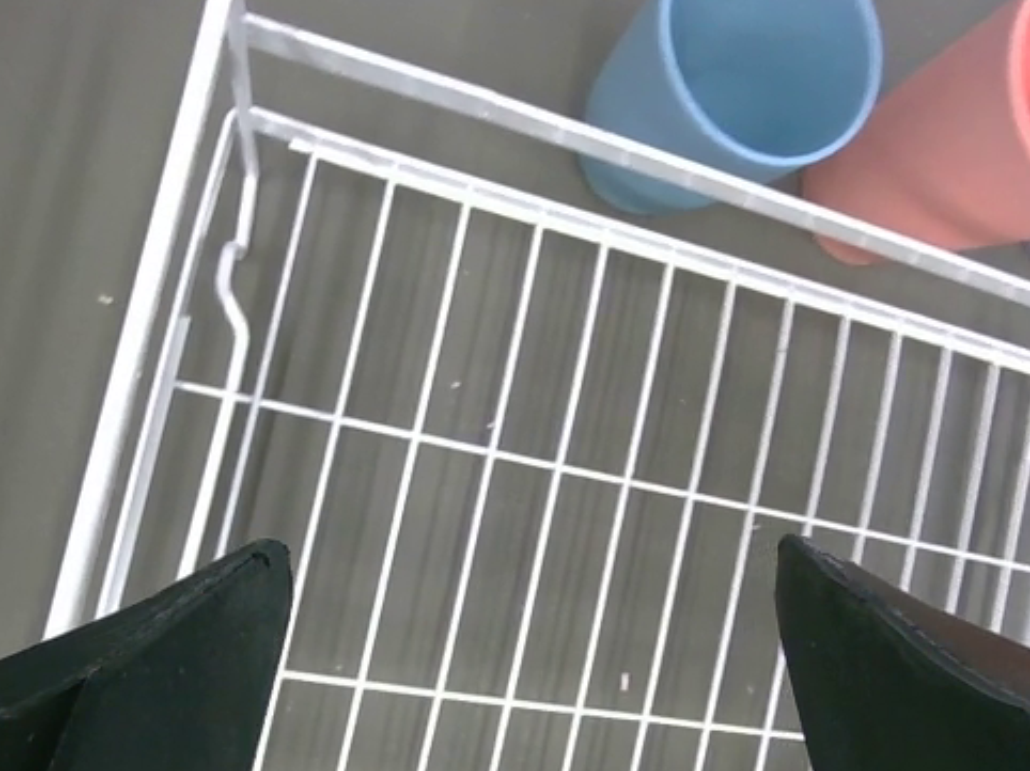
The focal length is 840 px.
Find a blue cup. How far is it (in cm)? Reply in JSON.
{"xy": [748, 67], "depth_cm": 31.2}
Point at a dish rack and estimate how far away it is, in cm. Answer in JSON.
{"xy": [528, 428], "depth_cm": 33.9}
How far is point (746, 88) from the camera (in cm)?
31.8
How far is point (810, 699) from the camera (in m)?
0.13
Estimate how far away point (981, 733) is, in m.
0.08
